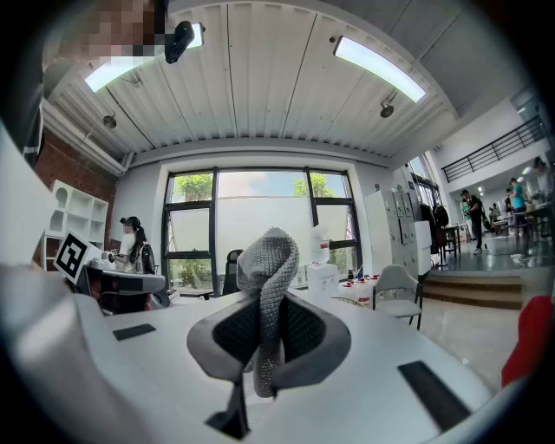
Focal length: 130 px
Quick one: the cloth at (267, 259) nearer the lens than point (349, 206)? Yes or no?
Yes.
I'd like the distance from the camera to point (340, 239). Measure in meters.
That's 2.25 m.
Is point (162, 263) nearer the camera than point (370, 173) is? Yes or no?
Yes.
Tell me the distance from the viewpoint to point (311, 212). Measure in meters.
Approximately 2.17 m.
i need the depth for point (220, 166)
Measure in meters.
Roughly 2.04 m.
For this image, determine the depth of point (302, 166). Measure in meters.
2.27 m or so.
